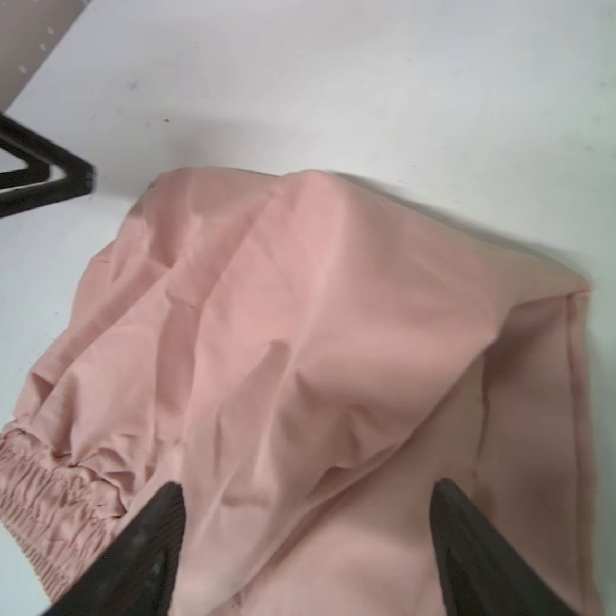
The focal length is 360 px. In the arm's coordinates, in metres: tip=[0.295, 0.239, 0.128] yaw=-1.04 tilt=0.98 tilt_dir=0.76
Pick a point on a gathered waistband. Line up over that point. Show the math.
Gathered waistband: pixel (39, 492)
Where the gripper would land: (364, 492)
Error right in the image ≈ -0.218 m
Error up in the image ≈ 0.000 m
Image right, in the arm's axes = (cos(yaw), sin(yaw)) = (cos(-1.04), sin(-1.04)) = (0.506, -0.862)
Image up, in the arm's axes = (-sin(yaw), cos(yaw)) = (0.862, 0.506)
Move = error right × image right + error up × image up = -0.218 × (0.506, -0.862) + 0.000 × (0.862, 0.506) = (-0.110, 0.188) m
Target = tip + move = (0.295, 0.239) + (-0.110, 0.188) = (0.185, 0.427) m
Distance to move = √((-0.110)² + 0.188²) = 0.218 m
Lined up before the move (within 0.02 m)? 0.218 ≥ 0.02, so no
